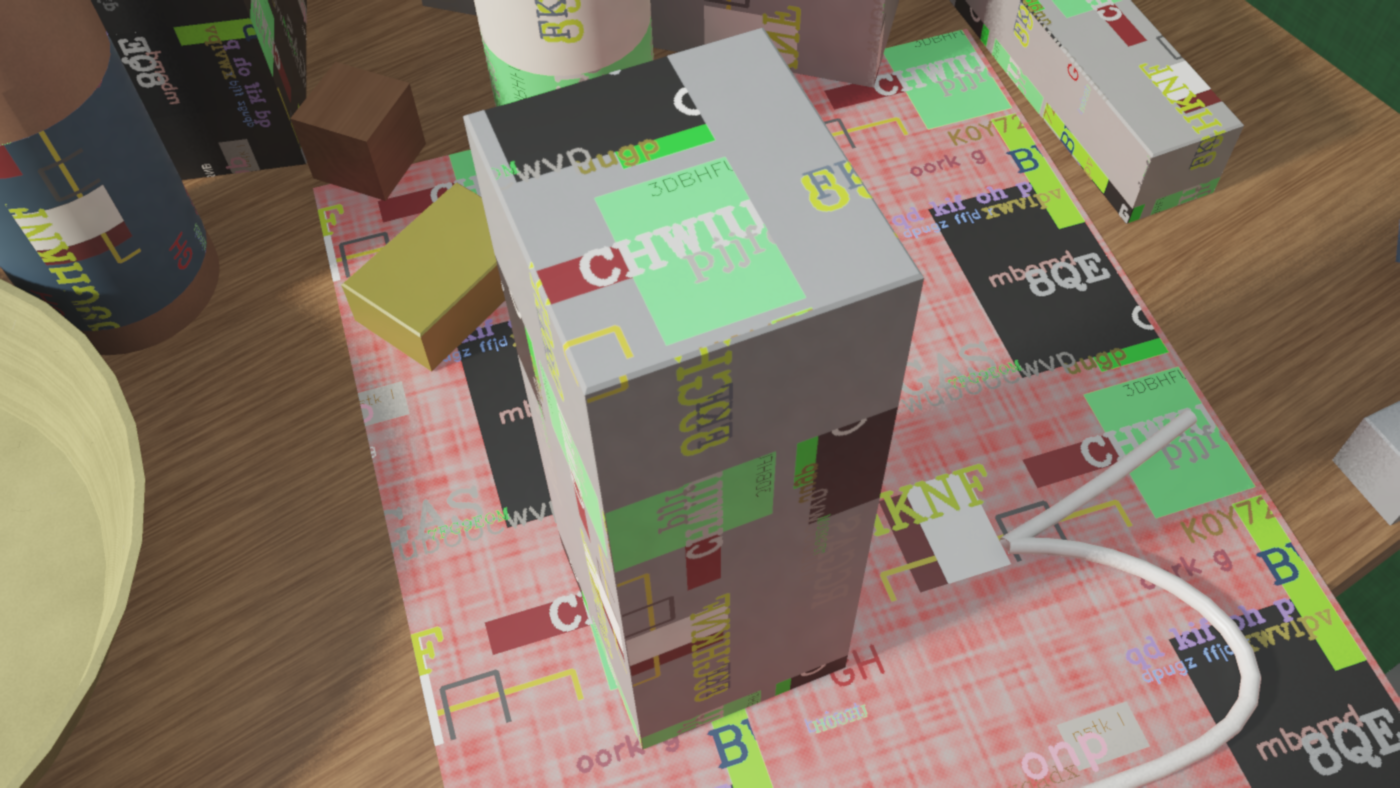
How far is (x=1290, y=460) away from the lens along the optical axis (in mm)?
441

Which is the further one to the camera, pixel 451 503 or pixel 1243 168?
pixel 1243 168

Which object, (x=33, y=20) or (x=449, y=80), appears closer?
(x=33, y=20)

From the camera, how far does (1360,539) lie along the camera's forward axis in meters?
0.42

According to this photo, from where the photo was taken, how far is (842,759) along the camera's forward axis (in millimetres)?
388

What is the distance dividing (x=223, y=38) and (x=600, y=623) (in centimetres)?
25.2

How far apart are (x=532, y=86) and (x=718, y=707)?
21.9 cm

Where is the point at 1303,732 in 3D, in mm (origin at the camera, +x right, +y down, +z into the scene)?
(179, 100, 390)

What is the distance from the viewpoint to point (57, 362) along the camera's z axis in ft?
1.41

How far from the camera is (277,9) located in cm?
50.9

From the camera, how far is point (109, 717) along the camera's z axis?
39.9cm

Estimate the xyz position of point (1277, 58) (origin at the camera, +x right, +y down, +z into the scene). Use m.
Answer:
(0.240, -0.139, 0.546)

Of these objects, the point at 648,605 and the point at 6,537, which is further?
the point at 6,537

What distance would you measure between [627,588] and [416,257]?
21.0 cm

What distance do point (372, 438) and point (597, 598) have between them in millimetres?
132

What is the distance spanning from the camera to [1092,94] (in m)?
0.49

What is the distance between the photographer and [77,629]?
410 mm
